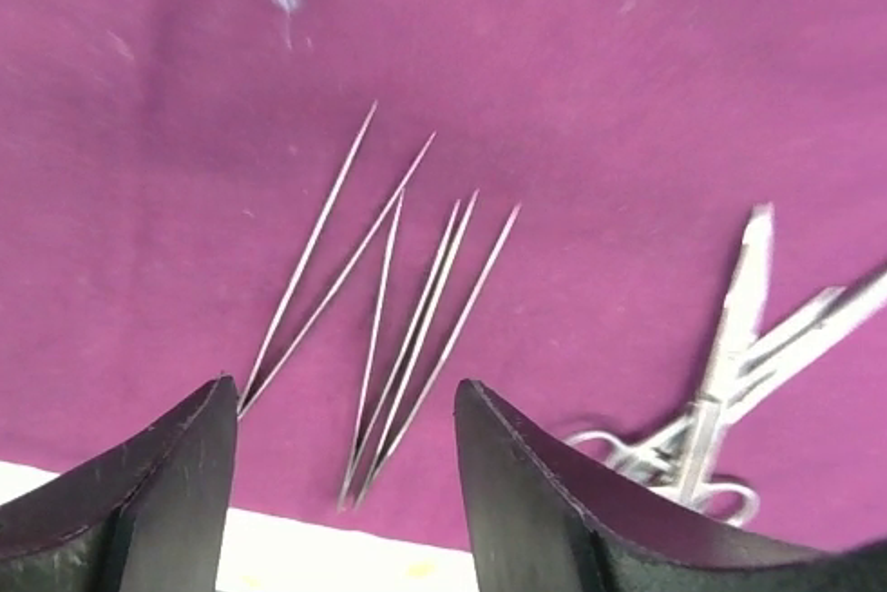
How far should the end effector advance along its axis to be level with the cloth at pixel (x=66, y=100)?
0.082 metres
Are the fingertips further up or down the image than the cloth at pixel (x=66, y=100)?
down
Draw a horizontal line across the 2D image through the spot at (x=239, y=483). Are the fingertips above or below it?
above
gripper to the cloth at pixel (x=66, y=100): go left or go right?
left
